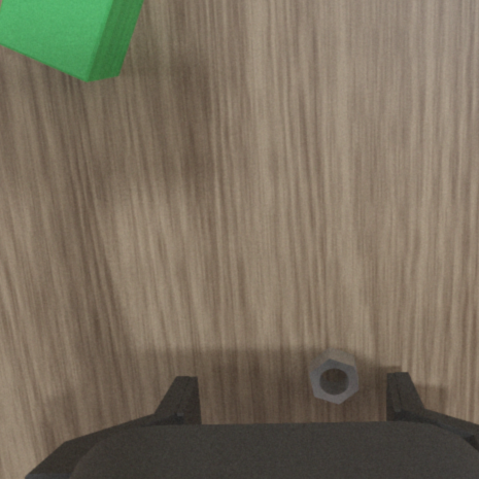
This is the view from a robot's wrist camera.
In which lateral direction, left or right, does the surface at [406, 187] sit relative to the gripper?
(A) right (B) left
A
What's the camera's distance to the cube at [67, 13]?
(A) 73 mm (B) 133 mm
B
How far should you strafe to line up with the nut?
Right by 11 mm.
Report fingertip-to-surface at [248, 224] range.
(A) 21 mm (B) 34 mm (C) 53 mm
C
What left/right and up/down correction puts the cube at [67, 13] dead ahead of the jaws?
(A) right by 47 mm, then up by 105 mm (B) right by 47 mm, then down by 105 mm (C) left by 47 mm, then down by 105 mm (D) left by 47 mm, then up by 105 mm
D
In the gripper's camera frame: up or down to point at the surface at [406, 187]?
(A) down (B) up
B
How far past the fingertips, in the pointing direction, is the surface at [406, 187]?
7 mm.
